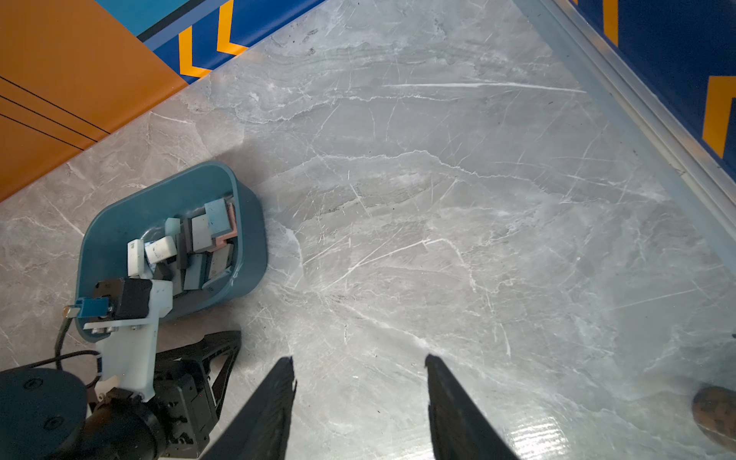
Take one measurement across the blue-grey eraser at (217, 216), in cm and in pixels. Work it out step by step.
Real span ≈ 4.7 cm
Opposite edges: (213, 201), (222, 235)
Span in pixels = √((222 − 213)² + (235 − 201)²) = 35 px
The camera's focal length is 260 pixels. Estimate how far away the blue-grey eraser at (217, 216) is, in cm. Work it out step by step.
Distance = focal length × real span ÷ span in pixels = 260 × 4.7 ÷ 35 = 34.9 cm
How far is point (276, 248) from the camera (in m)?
0.34
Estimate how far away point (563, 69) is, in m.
0.30
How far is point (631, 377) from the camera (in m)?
0.22
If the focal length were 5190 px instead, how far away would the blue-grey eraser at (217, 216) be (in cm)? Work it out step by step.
Distance = focal length × real span ÷ span in pixels = 5190 × 4.7 ÷ 35 = 696.9 cm
